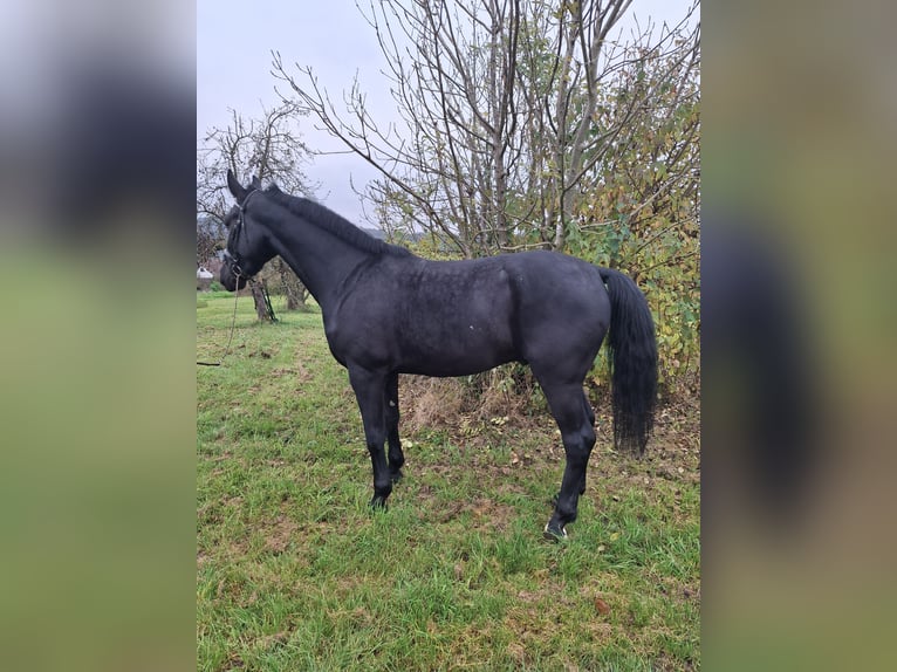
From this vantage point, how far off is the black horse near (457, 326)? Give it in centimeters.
Somewhere near 291.3 cm.
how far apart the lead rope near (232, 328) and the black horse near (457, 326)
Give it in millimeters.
My estimate is 1435 mm.
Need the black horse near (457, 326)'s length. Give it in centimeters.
267.9 cm or so.
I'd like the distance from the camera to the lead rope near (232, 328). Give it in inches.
Its depth is about 124.4 in.
